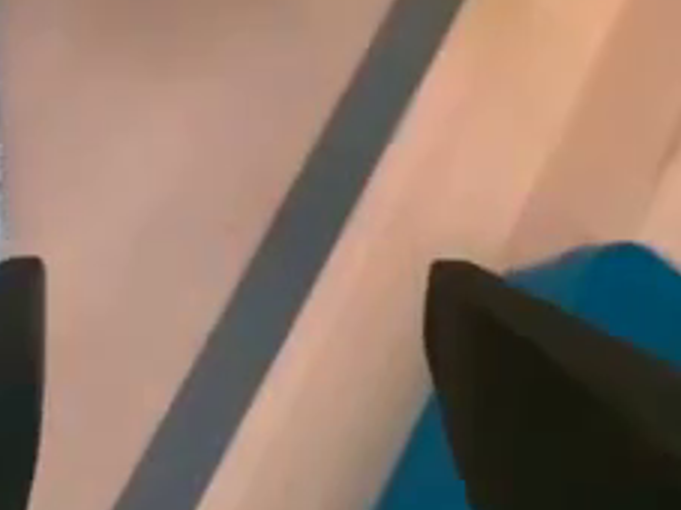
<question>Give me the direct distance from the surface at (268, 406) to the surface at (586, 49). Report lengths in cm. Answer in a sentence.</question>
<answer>The distance separating the surface at (268, 406) and the surface at (586, 49) is roughly 20.1 centimeters.</answer>
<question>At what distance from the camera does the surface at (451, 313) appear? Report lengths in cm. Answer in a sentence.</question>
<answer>From where the picture was taken, the surface at (451, 313) is about 10.3 centimeters away.</answer>
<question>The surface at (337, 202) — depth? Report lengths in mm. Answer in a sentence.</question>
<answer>The range from the camera to the surface at (337, 202) is 378 millimeters.</answer>
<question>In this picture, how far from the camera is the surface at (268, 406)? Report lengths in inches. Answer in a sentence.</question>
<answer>In camera coordinates, the surface at (268, 406) has a depth of 14.3 inches.</answer>
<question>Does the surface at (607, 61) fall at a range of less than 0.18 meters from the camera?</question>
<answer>No</answer>
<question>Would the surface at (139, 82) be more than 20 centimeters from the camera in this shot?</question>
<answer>Yes</answer>
